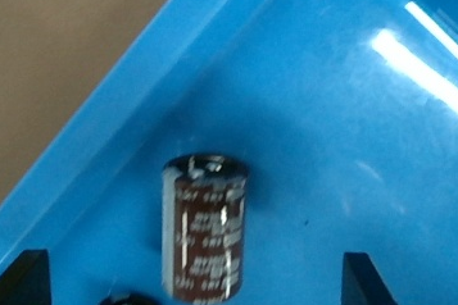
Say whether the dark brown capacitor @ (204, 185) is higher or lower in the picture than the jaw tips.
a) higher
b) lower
a
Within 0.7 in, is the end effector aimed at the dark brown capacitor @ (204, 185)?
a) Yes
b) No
b
